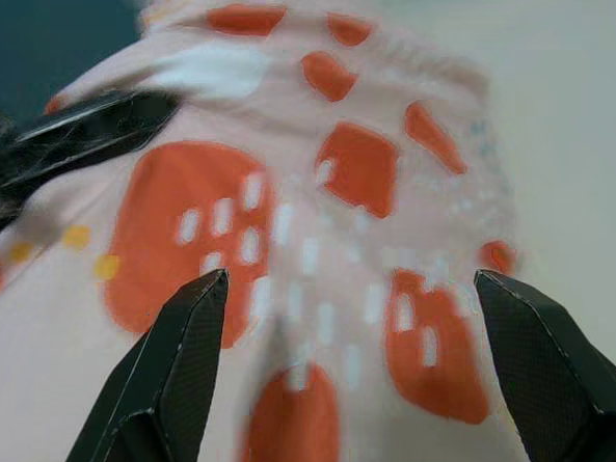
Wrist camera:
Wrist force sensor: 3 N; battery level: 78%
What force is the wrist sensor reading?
The wrist force sensor reads 3 N.
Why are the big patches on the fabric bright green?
The big patches are orange-red, not green.
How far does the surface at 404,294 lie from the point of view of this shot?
about 16.8 cm
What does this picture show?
A pale pinkish cloth with orange-red patches and small white and yellow marks lies on a light surface, with dark gripper fingers at the bottom and another black object at the left.
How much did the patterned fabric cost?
Can't tell from the photo.
